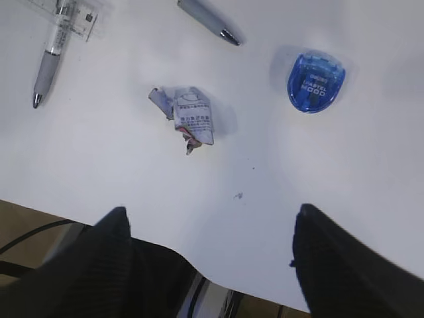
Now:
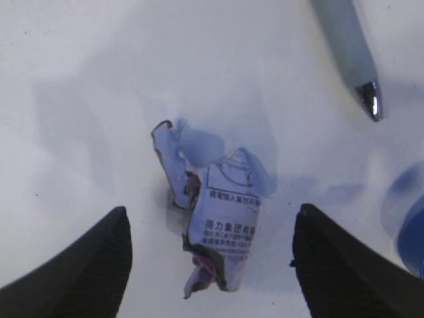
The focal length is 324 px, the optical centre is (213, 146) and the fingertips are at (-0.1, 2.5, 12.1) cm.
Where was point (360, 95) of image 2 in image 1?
[224, 36]
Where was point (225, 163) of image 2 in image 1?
[184, 94]
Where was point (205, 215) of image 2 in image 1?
[179, 116]
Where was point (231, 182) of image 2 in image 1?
[189, 101]
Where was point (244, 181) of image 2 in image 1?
[196, 98]
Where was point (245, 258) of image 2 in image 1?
[207, 129]
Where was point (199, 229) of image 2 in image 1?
[178, 122]
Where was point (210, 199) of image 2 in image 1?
[180, 110]
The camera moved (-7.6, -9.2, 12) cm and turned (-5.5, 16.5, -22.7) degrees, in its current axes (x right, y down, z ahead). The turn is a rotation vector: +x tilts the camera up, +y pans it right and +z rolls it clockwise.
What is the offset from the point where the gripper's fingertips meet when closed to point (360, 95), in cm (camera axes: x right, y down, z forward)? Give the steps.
Same point in image 1: (224, 36)
Lens distortion: small
With the camera's turn undone = (224, 36) rotated by (5.5, -16.5, 22.7) degrees = (181, -6)
Disparity in x = 181 - 360 = -179 px
Pixels from centre = 181 - 213 = -32 px
Depth = (focal length * move right - pixels from centre * move ahead) / disparity = (324 * (-7.6) - (-32) * 12) / (-179) = (-2462.4 - (-384)) / (-179) = -2078.4 / (-179) = 11.6 cm
Right of the camera = (x - centre x) * depth / focal length = (360 - 213) * 11.6 / 324 = 5.3 cm
Down from the camera = (y - centre y) * depth / focal length = (95 - 146) * 11.6 / 324 = -1.8 cm
From the fingertips = (right, down, depth) - fingertips = (5.3, -1.8, 11.6) - (-0.1, 2.5, 12.1) = (5.4, -4.3, -0.5) cm
Would the fingertips close on that exact spot? no
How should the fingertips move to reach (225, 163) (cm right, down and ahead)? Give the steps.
Same point in image 1: (184, 94)
Lens distortion: small
With the camera's turn undone = (184, 94) rotated by (5.5, -16.5, 22.7) degrees = (117, 31)
Disparity in y = 31 - 163 = -132 px
Pixels from centre = 31 - 146 = -115 px
Depth = (focal length * move down - pixels from centre * move ahead) / disparity = (324 * (-9.2) - (-115) * 12) / (-132) = (-2980.8 - (-1380)) / (-132) = -1600.8 / (-132) = 12.1 cm
Right of the camera = (x - centre x) * depth / focal length = (225 - 213) * 12.1 / 324 = 0.4 cm
Down from the camera = (y - centre y) * depth / focal length = (163 - 146) * 12.1 / 324 = 0.6 cm
From the fingertips = (right, down, depth) - fingertips = (0.4, 0.6, 12.1) - (-0.1, 2.5, 12.1) = (0.5, -1.9, 0.0) cm
Would the fingertips close on that exact spot? maybe
